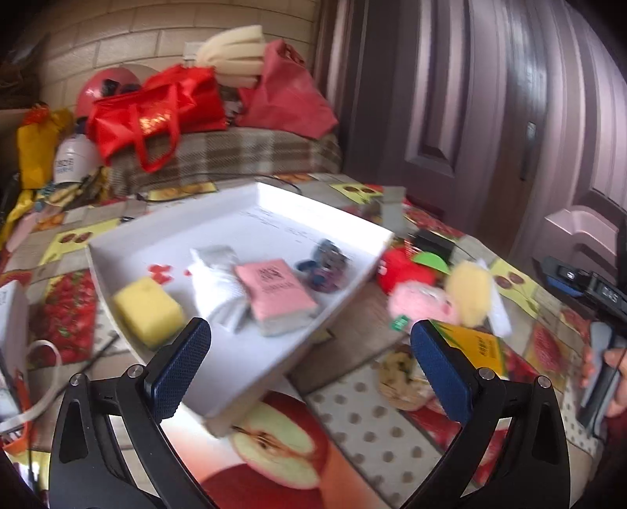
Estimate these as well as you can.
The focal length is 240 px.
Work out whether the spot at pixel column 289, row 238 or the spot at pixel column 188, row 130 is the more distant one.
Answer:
spot at pixel column 188, row 130
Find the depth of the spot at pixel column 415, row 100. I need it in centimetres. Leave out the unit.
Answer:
67.5
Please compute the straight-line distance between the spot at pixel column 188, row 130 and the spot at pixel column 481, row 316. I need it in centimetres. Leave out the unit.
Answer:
72.4
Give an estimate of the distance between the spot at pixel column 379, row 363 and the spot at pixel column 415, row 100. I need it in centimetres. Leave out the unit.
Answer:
88.0
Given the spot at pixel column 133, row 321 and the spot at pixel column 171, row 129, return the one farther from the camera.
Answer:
spot at pixel column 171, row 129
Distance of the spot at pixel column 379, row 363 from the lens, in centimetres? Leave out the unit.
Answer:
18.0
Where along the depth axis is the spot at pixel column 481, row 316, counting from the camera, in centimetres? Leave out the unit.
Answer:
17.5
